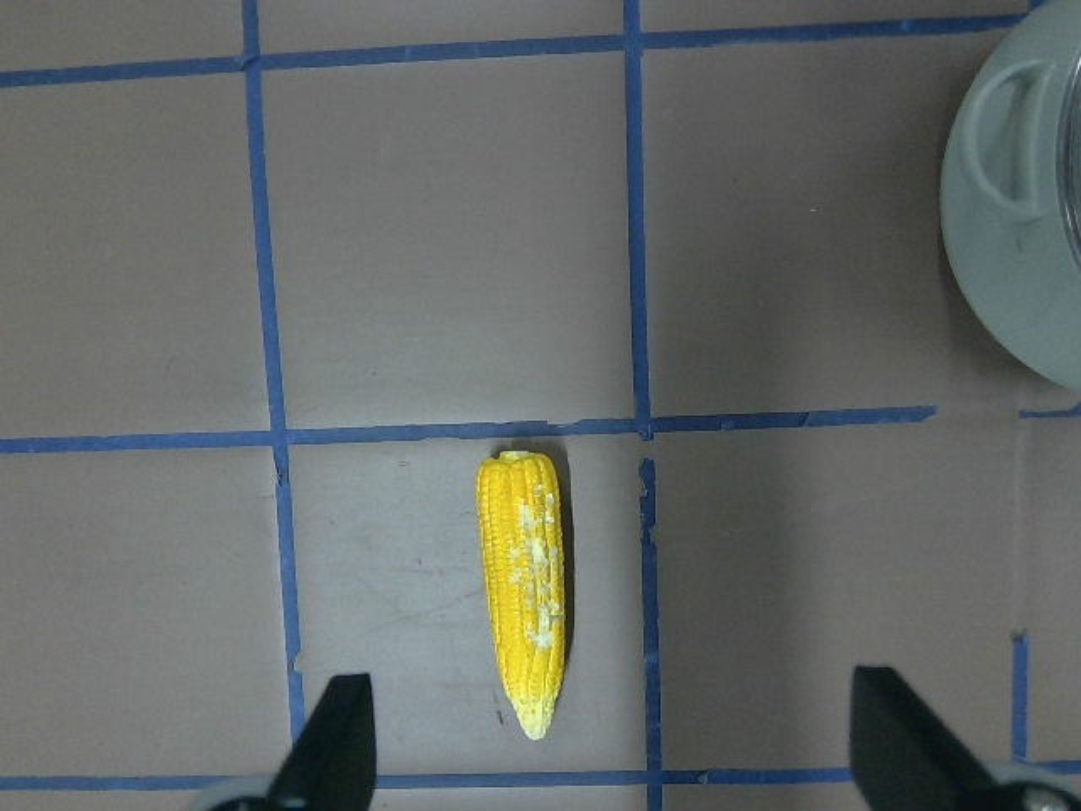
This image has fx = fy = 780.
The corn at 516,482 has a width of 46 millimeters.
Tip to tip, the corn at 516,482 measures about 184 millimeters.
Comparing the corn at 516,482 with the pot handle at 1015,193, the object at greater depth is the corn.
